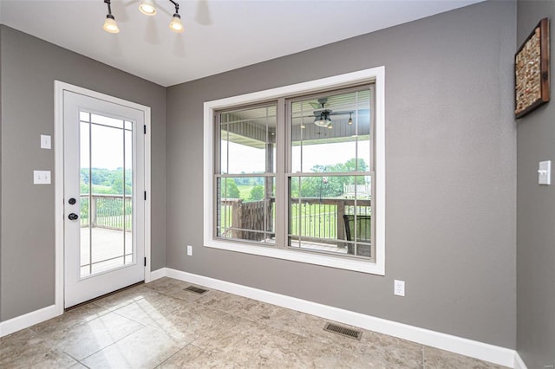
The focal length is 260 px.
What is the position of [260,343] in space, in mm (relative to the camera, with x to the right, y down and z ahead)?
(-137, 1289, 2088)

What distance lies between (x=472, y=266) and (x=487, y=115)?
1135 millimetres

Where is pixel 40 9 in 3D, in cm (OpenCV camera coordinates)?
(-186, -137, 202)

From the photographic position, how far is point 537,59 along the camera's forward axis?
148 cm

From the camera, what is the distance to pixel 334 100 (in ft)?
8.61

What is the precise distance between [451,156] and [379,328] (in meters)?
1.57

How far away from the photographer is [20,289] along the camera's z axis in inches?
89.7

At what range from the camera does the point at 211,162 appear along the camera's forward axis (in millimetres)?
3301

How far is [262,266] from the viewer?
2.87 m

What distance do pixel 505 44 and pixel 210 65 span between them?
2683 millimetres

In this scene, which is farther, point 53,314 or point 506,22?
point 53,314

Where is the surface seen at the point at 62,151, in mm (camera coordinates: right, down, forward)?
(-2117, -328, 2531)

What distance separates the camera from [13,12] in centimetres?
204

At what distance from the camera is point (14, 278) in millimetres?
2244

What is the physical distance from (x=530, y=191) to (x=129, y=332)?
317cm

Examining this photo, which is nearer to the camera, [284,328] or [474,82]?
[474,82]

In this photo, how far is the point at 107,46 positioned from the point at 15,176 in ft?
4.83

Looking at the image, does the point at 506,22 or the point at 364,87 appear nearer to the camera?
the point at 506,22

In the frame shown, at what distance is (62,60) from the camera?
2.57 meters

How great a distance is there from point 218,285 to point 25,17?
122 inches

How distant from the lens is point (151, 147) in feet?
11.2
